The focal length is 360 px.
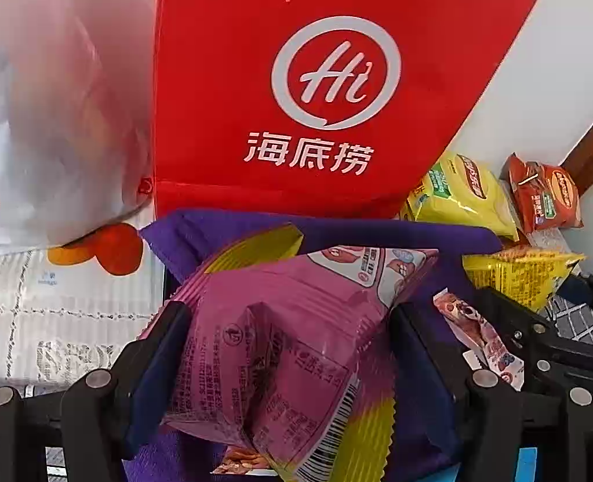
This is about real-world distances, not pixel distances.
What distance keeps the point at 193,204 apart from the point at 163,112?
0.086m

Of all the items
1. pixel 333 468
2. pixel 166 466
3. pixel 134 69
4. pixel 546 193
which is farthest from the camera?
pixel 546 193

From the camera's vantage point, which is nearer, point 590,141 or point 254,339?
point 254,339

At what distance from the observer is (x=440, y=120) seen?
0.802 feet

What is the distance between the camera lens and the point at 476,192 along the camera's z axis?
1.267 ft

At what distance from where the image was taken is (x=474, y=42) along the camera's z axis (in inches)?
7.39

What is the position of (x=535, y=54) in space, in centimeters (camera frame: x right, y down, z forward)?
(30.0, -22.4, 32.3)

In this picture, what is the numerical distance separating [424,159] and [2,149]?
0.300m

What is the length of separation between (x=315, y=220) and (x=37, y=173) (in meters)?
0.209

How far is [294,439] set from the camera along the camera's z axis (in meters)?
0.097

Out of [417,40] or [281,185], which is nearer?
[417,40]

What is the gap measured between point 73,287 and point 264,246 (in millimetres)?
186

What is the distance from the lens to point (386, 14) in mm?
171

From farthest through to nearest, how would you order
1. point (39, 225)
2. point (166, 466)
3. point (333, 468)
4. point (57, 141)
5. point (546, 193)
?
point (546, 193) → point (39, 225) → point (57, 141) → point (166, 466) → point (333, 468)

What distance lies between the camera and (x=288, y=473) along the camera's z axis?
98 mm

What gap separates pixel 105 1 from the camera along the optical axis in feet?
0.653

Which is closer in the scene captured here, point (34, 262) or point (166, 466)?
point (166, 466)

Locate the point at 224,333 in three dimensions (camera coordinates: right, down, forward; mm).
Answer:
(-20, 26, 97)

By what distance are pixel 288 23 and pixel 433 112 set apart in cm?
12.8

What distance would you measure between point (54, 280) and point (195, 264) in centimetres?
11.6

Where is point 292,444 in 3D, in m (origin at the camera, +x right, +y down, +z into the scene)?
(-0.001, 0.063, 0.098)

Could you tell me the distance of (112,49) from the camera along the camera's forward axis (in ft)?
0.763

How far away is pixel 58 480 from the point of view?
0.472 ft
